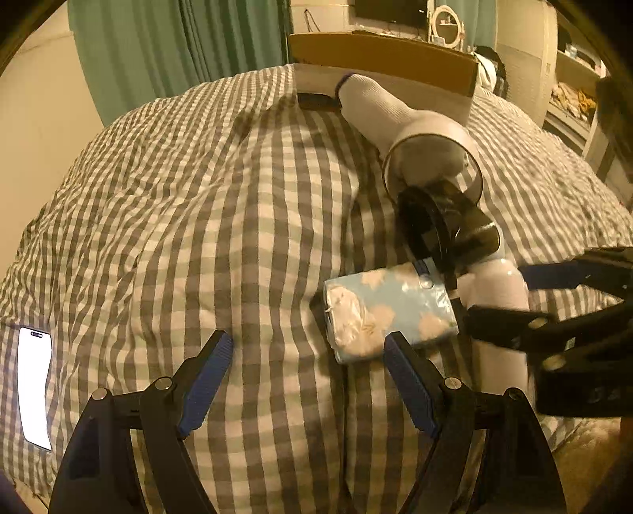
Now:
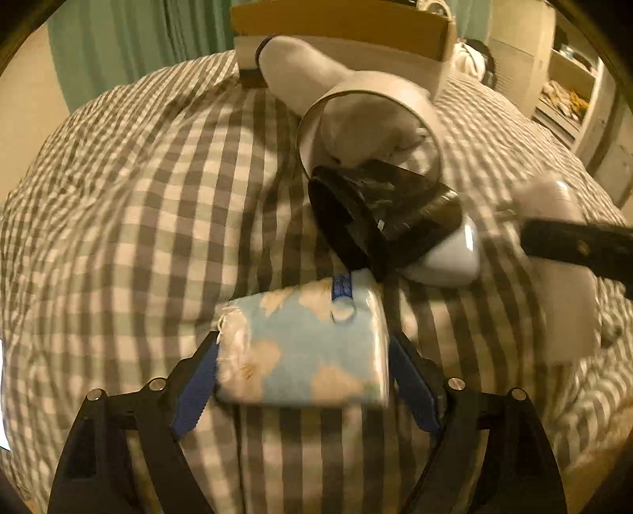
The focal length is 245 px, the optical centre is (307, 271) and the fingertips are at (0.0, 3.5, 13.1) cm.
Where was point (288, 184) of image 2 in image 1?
[367, 196]
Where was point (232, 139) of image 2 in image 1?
[322, 158]
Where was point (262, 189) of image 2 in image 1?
[351, 199]
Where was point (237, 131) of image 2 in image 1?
[323, 151]
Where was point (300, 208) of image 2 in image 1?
[380, 214]
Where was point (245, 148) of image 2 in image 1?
[334, 166]
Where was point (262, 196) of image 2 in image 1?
[351, 205]
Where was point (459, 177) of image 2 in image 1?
[487, 191]
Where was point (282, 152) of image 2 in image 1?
[359, 171]
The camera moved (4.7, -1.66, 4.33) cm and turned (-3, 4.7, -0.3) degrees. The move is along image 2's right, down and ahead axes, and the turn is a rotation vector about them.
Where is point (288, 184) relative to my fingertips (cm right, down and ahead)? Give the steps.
Same point in image 1: (367, 196)
Lens distortion: too large to triangulate
Depth by eye ≈ 15.0 cm
Right of the camera ≈ -1.2 cm
Down from the camera ≈ -5.6 cm
Offset = (right, down, depth) - fingertips = (-1.2, -5.6, 15.0) - (0.0, 3.5, 13.1) = (-1.2, -9.1, 1.9) cm
Would the fingertips close on that exact spot? no
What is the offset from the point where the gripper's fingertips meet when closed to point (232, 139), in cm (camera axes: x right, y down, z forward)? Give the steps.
Same point in image 1: (322, 158)
Lens distortion: too large to triangulate
Depth by eye ≈ 13.8 cm
Right of the camera ≈ -4.9 cm
Down from the camera ≈ -8.6 cm
Offset = (right, down, depth) - fingertips = (-4.9, -8.6, 13.8) - (0.0, 3.5, 13.1) = (-4.9, -12.1, 0.7) cm
Would the fingertips close on that exact spot? no
